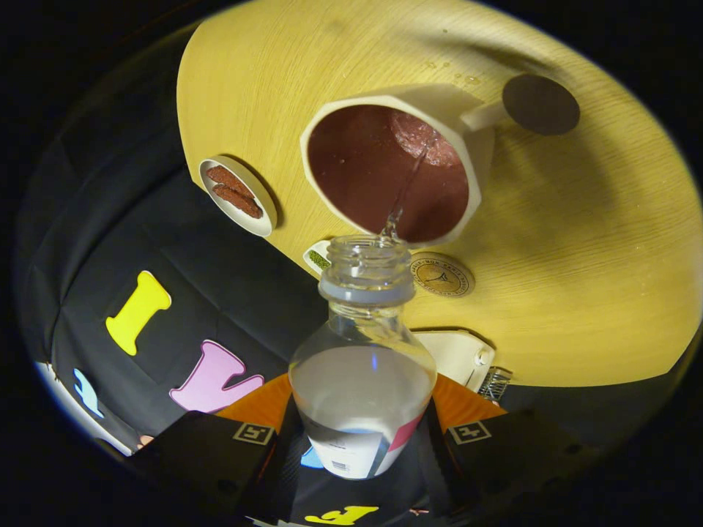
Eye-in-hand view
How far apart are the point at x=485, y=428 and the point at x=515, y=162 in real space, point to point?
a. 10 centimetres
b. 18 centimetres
b
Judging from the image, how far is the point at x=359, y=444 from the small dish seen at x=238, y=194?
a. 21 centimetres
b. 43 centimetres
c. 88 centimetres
b
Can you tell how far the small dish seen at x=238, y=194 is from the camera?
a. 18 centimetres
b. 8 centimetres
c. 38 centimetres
c
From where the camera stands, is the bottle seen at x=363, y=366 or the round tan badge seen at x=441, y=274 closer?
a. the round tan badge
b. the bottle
b
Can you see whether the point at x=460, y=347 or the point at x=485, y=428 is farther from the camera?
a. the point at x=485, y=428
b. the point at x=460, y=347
b
